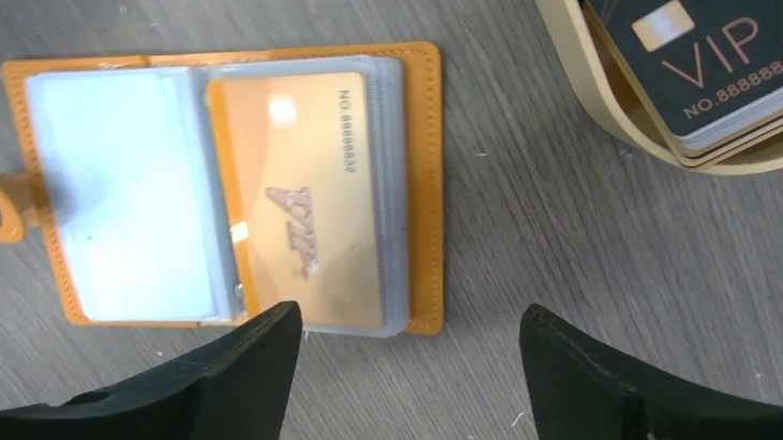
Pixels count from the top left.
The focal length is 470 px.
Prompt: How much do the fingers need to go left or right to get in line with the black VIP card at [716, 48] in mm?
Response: Right: 70mm

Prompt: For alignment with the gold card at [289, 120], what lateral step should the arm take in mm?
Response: Left: 37mm

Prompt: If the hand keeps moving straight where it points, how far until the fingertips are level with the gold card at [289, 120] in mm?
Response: 45mm

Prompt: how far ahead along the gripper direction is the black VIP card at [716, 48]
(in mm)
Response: 20mm

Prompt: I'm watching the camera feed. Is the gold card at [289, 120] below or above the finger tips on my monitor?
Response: Above

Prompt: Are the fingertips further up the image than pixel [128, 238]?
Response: No

